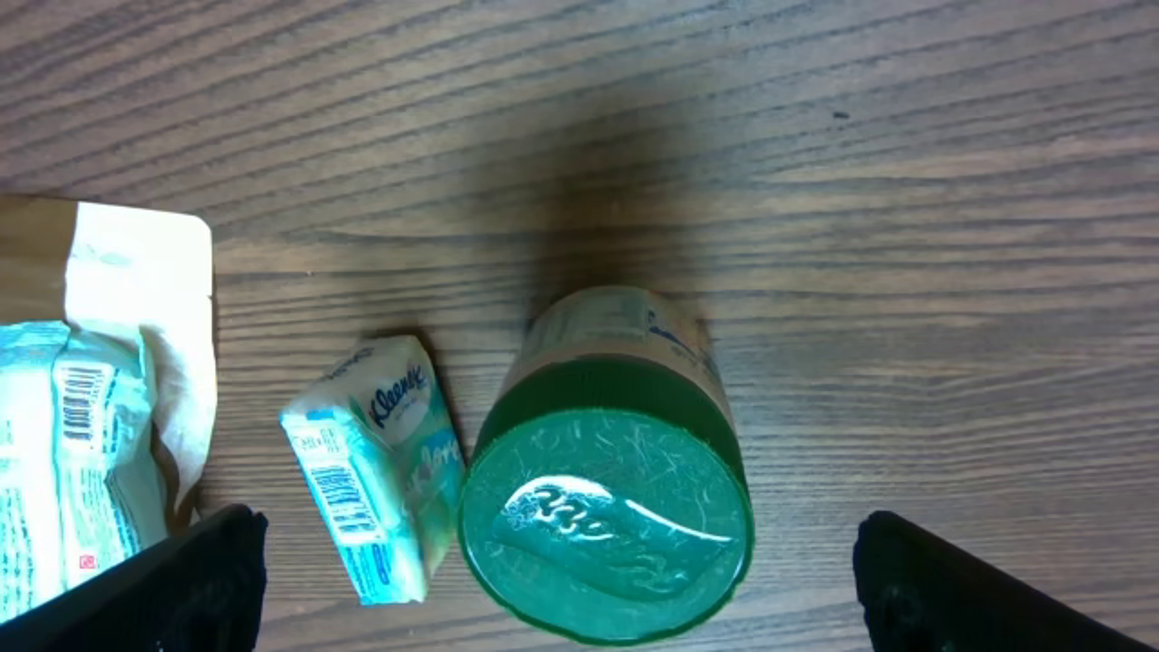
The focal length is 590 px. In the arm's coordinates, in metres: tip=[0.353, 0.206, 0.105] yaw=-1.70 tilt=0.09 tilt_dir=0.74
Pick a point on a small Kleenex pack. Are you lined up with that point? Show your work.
Small Kleenex pack: pixel (368, 419)
Spot straight below the gripper: (583, 448)
Offset right in the image ≈ -0.065 m
Offset up in the image ≈ -0.021 m (as if seen from straight overhead; perspective puts the point's pixel above the landing spot)
Image right, in the arm's axes = (cos(yaw), sin(yaw)) = (cos(-1.70), sin(-1.70)) = (-0.129, -0.992)
Image up, in the arm's axes = (-sin(yaw), cos(yaw)) = (0.992, -0.129)
Move = offset right × image right + offset up × image up = -0.065 × (-0.129, -0.992) + (-0.021) × (0.992, -0.129) = (-0.012, 0.067) m
Target = tip + move = (0.353, 0.206) + (-0.012, 0.067) = (0.341, 0.273) m
Length of the move = √((-0.012)² + 0.067²) = 0.068 m
Lined up (within 0.02 m)? 0.068 ≥ 0.02, so no
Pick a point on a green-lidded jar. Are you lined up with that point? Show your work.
Green-lidded jar: pixel (605, 515)
Spot straight below the gripper: (583, 448)
Offset right in the image ≈ 0.005 m
Offset up in the image ≈ -0.015 m
Image right, in the arm's axes = (cos(yaw), sin(yaw)) = (cos(-1.70), sin(-1.70)) = (-0.129, -0.992)
Image up, in the arm's axes = (-sin(yaw), cos(yaw)) = (0.992, -0.129)
Move = offset right × image right + offset up × image up = 0.005 × (-0.129, -0.992) + (-0.015) × (0.992, -0.129) = (-0.016, -0.003) m
Target = tip + move = (0.353, 0.206) + (-0.016, -0.003) = (0.337, 0.203) m
Length of the move = √((-0.016)² + (-0.003)²) = 0.016 m
Lined up (within 0.02 m)? 0.016 < 0.02, so yes
